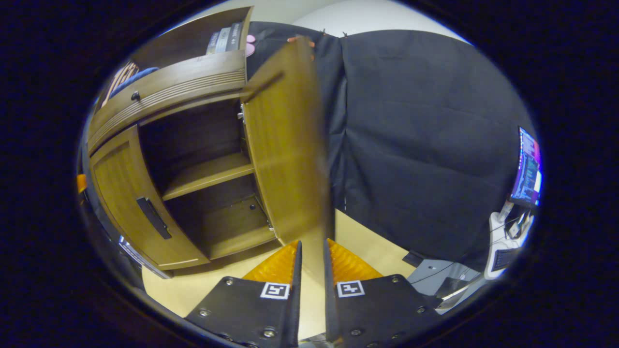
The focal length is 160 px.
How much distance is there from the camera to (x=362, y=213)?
3.710 feet

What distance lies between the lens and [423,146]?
587 millimetres

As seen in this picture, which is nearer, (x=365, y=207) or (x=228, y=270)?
(x=228, y=270)

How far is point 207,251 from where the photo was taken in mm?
406

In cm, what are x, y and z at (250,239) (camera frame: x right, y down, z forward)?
(-21.5, 25.4, 49.8)

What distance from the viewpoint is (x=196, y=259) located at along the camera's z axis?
329mm

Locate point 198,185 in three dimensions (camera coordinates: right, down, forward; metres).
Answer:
(-0.262, 0.021, 0.296)

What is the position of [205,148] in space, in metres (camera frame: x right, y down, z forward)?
(-0.449, -0.141, 0.553)

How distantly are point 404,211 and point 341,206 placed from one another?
0.576m

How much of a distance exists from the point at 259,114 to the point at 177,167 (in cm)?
57.7

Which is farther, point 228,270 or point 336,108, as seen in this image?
point 336,108

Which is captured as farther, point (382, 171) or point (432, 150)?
point (382, 171)

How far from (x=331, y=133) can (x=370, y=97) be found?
0.377 meters

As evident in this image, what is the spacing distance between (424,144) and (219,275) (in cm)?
110.3

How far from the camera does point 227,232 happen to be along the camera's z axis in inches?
20.35

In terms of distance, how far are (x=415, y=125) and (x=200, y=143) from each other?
990mm

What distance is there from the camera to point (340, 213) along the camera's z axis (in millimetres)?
694

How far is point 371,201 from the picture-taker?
1.008 m

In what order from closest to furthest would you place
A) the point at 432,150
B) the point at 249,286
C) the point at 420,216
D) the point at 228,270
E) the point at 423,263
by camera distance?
the point at 249,286, the point at 423,263, the point at 228,270, the point at 432,150, the point at 420,216

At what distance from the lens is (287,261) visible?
10.0 cm

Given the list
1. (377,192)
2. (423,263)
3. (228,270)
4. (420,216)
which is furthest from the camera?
(377,192)

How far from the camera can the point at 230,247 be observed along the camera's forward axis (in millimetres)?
447

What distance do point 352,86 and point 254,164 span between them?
91.4 cm
